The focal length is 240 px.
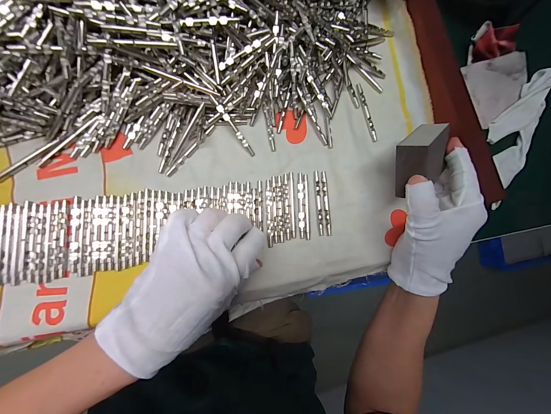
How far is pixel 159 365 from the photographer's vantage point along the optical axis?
0.569 ft

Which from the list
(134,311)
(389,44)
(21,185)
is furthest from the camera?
(389,44)

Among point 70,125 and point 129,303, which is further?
point 70,125

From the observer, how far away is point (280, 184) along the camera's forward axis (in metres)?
0.250

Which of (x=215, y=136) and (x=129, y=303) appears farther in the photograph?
(x=215, y=136)

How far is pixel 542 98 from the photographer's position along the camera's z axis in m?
0.287

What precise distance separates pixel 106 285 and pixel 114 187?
0.091 meters

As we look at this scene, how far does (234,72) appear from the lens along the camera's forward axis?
234 mm

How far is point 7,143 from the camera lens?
0.215 meters

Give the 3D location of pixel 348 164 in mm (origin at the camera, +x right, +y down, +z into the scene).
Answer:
(81, -47, 264)

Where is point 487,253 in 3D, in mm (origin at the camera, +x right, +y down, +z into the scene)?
(1022, 223, 1146)

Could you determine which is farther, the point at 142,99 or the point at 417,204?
the point at 142,99

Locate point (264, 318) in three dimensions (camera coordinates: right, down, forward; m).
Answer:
(-0.018, 0.188, 0.403)

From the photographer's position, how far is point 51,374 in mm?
173

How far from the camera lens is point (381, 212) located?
26.7 cm

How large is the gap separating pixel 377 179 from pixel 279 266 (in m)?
0.145

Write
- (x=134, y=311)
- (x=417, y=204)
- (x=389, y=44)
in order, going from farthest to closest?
(x=389, y=44) → (x=417, y=204) → (x=134, y=311)

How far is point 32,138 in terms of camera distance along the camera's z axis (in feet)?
0.722

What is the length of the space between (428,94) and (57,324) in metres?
0.436

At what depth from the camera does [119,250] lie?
221 millimetres

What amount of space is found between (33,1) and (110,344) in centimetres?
27.1

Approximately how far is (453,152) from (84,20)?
1.131 ft

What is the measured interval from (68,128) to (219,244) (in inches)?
7.30
